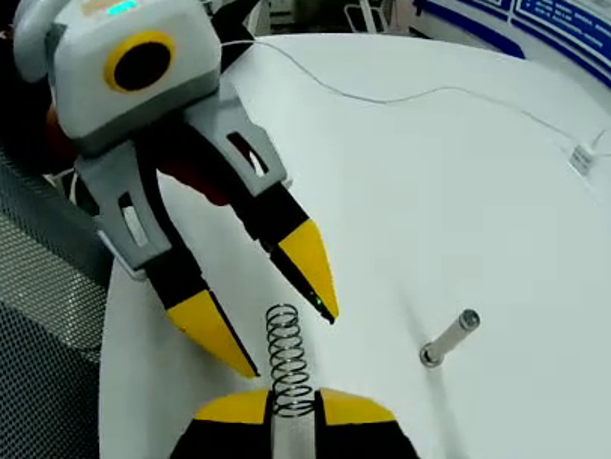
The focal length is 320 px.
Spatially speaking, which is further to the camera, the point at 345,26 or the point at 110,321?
the point at 345,26

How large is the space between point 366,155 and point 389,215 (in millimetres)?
84

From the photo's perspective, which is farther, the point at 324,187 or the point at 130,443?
the point at 324,187

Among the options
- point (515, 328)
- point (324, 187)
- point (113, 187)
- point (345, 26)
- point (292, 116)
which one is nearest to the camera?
point (113, 187)

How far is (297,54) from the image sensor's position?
1.711 feet

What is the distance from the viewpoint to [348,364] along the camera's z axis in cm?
18.2

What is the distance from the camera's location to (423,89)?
1.447 ft

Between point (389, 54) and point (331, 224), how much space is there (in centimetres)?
47.0

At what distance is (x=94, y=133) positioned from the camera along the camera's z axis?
0.096 metres

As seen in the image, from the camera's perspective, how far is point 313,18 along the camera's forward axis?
2272 millimetres

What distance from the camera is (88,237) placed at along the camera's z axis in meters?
0.223

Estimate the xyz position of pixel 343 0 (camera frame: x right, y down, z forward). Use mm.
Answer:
(292, -1678, 1876)

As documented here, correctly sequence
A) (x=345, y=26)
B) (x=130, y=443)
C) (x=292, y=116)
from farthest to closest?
(x=345, y=26)
(x=292, y=116)
(x=130, y=443)

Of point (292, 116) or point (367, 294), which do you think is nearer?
point (367, 294)

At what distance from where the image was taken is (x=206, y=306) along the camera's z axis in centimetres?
12.4

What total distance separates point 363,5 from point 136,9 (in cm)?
218.1

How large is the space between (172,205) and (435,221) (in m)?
0.233

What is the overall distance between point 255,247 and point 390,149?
184 mm

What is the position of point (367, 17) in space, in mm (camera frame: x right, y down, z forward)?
(418, -1395, 1721)

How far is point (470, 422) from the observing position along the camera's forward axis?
15.3 centimetres

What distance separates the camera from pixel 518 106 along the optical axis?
448 millimetres

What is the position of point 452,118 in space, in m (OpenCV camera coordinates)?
(0.201, -0.154, 0.384)

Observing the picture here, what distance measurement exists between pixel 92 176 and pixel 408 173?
270 mm
